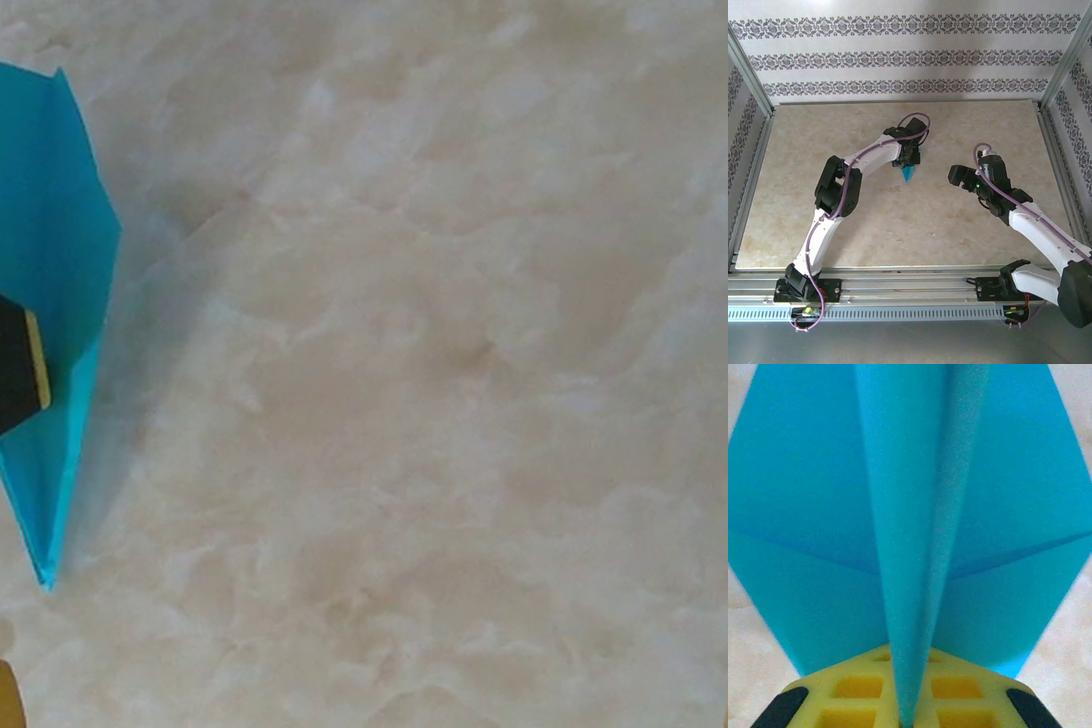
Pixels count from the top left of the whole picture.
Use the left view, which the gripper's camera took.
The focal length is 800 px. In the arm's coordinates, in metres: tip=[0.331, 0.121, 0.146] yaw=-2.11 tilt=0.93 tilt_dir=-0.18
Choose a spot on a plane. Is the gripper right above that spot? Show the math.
Plane: at (27, 253)
Going straight down, the gripper lands at: (592, 717)
Offset right in the image ≈ -0.178 m
Offset up in the image ≈ 0.161 m
Image right, in the arm's axes = (cos(yaw), sin(yaw)) = (cos(-2.11), sin(-2.11)) = (-0.513, -0.858)
Image up, in the arm's axes = (-sin(yaw), cos(yaw)) = (0.858, -0.513)
Move = offset right × image right + offset up × image up = -0.178 × (-0.513, -0.858) + 0.161 × (0.858, -0.513) = (0.229, 0.070) m
New position = tip + move = (0.331, 0.121) + (0.229, 0.070) = (0.560, 0.191) m
Length of the move = √(0.229² + 0.070²) = 0.239 m
Lined up (within 0.02 m)? 0.239 ≥ 0.02, so no
